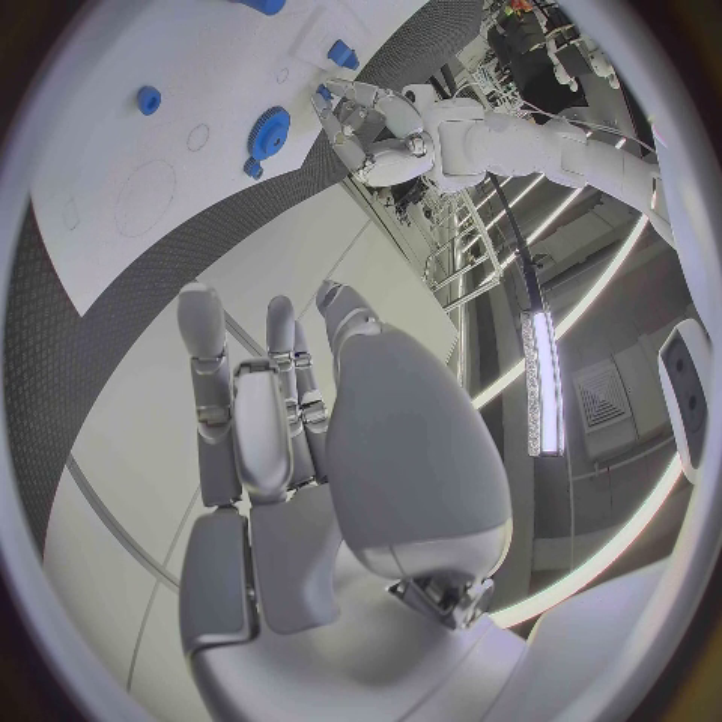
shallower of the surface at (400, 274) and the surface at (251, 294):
The surface at (251, 294).
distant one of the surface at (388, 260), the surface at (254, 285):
The surface at (388, 260).
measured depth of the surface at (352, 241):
1.15 m.
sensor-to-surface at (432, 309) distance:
1.39 m.
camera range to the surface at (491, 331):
2.37 m.
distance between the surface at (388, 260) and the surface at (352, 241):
0.26 m.
